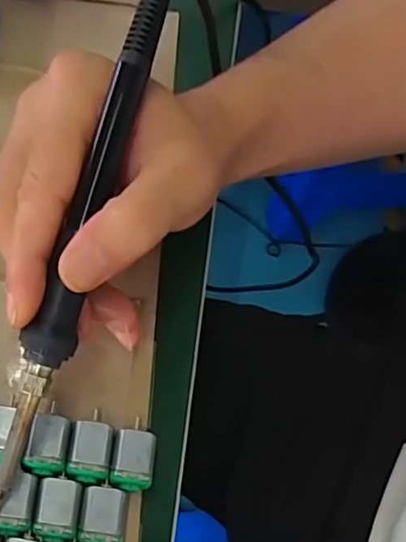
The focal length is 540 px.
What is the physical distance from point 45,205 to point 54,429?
0.093 metres

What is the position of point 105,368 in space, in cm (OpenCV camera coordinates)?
(-4.8, 4.8, 25.8)

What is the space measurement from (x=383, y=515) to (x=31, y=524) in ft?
0.727

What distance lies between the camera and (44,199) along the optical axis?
206 mm

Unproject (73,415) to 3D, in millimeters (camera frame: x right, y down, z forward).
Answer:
(-61, 68, 241)

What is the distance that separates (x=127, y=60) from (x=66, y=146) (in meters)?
0.037

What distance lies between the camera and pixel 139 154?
22.8 centimetres

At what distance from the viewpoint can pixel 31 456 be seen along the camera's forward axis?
21.5cm

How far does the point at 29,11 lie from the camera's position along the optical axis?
0.373 metres

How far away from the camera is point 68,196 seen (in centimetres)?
21.0

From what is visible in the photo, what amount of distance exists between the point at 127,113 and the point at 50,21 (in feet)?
0.605

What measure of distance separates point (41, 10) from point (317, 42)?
0.176m

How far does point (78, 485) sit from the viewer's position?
21.4 cm

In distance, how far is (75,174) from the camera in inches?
8.34

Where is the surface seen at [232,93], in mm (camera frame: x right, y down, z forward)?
(10, -75, 281)

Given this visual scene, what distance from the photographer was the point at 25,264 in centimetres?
19.9

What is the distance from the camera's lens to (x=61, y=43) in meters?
0.362
